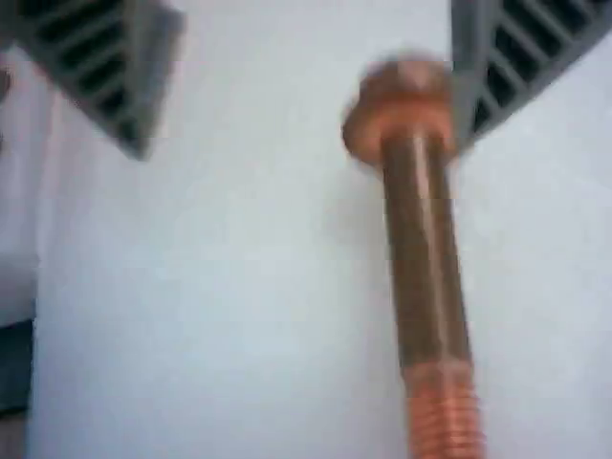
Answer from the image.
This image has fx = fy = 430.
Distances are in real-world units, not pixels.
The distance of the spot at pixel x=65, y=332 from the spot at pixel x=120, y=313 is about 2.8cm.
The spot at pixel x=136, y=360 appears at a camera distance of 19.1cm.
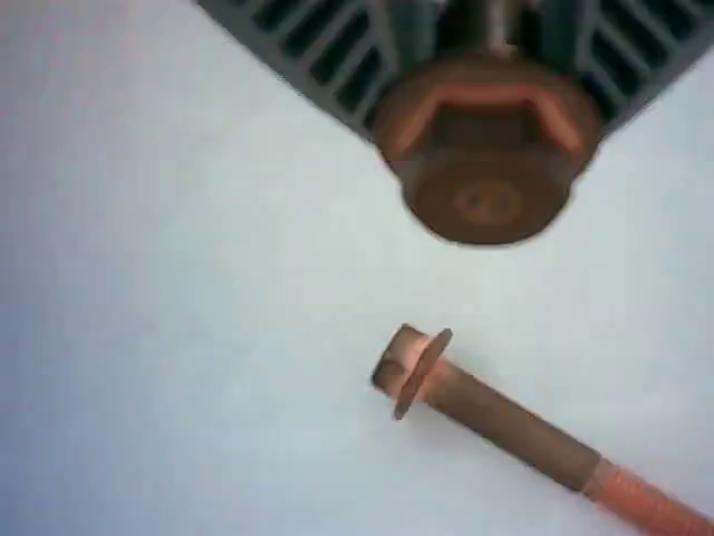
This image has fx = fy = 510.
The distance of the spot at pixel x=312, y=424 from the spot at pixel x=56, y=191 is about 16.2cm.
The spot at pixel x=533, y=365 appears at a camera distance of 24.7cm.
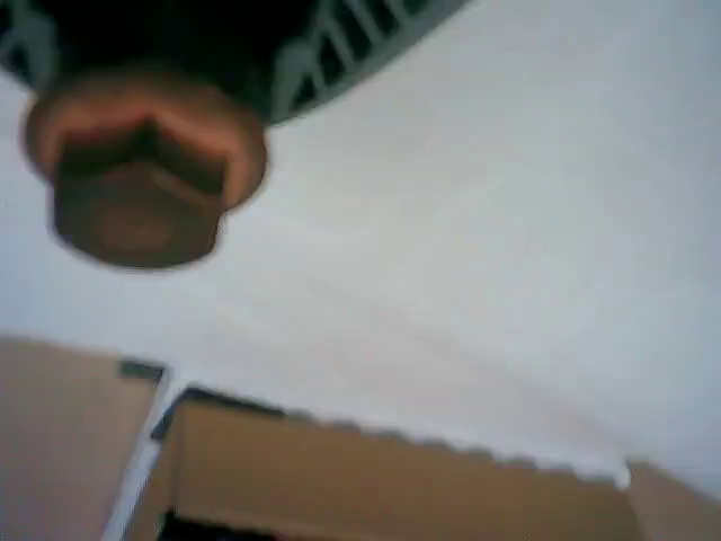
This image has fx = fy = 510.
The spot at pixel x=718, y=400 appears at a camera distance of 25.3cm.
